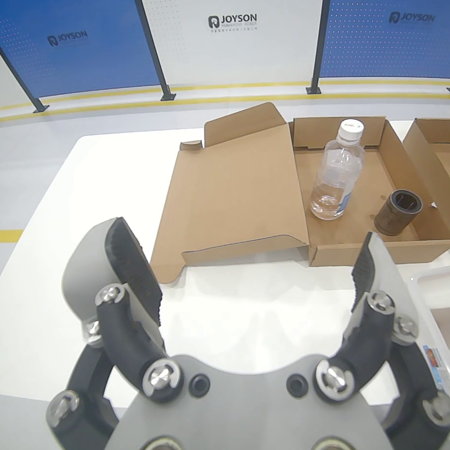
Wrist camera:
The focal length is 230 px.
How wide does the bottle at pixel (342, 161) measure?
The real-world width of the bottle at pixel (342, 161) is close to 2.2 inches.
